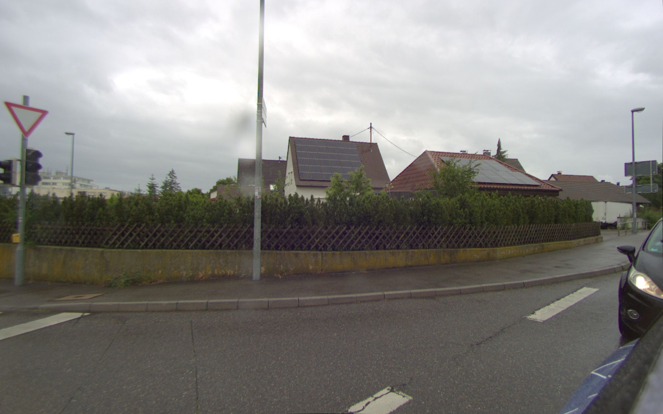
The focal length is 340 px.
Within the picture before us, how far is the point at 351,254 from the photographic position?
7.98m

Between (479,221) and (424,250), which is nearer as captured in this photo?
(424,250)

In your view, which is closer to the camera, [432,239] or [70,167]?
[432,239]

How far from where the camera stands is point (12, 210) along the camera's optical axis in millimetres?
9117

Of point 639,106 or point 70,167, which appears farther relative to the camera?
point 70,167

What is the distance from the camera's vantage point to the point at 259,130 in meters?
7.34

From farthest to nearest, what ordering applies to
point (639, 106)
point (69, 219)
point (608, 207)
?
point (608, 207), point (639, 106), point (69, 219)

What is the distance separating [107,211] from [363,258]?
6.28 metres

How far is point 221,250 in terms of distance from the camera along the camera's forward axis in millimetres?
7786

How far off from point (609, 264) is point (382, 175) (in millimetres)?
24922

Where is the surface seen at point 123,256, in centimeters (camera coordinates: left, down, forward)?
(462, 116, 776)

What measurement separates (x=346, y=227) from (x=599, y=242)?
1231 centimetres

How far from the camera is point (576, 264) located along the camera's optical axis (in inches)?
334

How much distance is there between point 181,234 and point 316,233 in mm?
3137

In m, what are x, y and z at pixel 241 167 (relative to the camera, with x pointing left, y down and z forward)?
(12.97, -5.17, 51.85)

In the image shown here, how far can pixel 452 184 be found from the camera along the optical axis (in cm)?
1372

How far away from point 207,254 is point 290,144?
27.1 meters

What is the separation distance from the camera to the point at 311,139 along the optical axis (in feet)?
111

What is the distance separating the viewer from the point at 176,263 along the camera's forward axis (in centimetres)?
775

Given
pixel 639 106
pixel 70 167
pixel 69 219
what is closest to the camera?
pixel 69 219

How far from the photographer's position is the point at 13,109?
307 inches

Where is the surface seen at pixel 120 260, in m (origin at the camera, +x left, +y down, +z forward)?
(4.68, 1.25, 7.76)

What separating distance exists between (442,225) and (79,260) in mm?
8867
